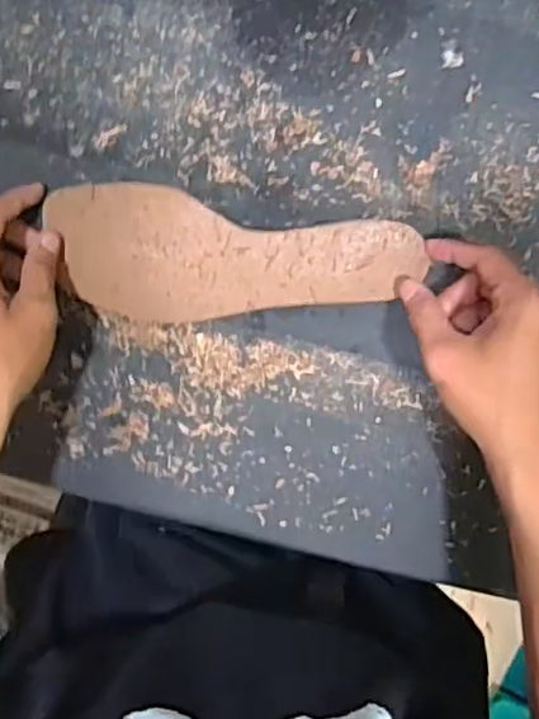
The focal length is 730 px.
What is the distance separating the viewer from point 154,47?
1.509ft

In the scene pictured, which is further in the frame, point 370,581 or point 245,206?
point 370,581

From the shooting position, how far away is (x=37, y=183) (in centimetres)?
44.9

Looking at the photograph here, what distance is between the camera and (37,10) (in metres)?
0.456

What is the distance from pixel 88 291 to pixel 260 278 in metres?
0.111

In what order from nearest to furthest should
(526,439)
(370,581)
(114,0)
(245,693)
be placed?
(245,693) < (526,439) < (114,0) < (370,581)

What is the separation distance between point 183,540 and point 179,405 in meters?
0.105

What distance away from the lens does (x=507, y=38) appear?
443 mm

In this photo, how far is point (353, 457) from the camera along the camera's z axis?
1.652ft

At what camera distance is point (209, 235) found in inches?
17.86

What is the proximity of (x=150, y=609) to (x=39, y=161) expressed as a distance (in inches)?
11.37

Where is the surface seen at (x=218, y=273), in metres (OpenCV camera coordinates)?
(-0.033, -0.056, 0.460)

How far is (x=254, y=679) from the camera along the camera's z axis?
1.165 ft

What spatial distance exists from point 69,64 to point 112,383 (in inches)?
8.43

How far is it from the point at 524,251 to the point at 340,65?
17.4 cm

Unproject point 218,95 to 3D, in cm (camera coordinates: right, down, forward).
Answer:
(-3.4, -17.6, 47.0)

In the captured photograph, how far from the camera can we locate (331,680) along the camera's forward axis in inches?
13.89

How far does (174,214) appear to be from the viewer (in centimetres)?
45.1

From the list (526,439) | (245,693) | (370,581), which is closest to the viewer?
(245,693)

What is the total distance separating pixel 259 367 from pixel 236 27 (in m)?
0.223

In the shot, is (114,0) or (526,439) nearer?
(526,439)

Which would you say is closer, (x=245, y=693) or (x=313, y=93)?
(x=245, y=693)

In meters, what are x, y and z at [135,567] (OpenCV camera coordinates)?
(-0.092, 0.139, 0.508)
